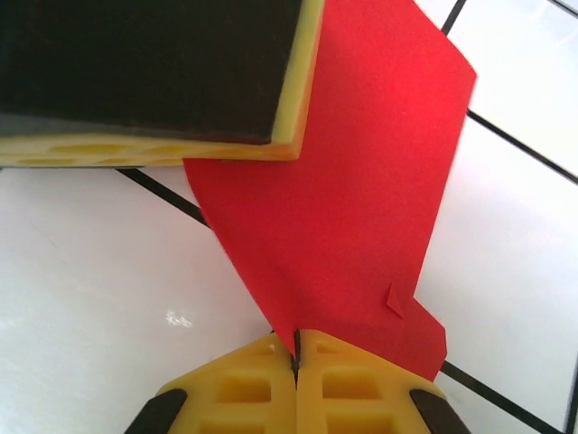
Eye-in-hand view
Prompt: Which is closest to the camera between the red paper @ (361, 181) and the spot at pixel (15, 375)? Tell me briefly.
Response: Looks like the spot at pixel (15, 375).

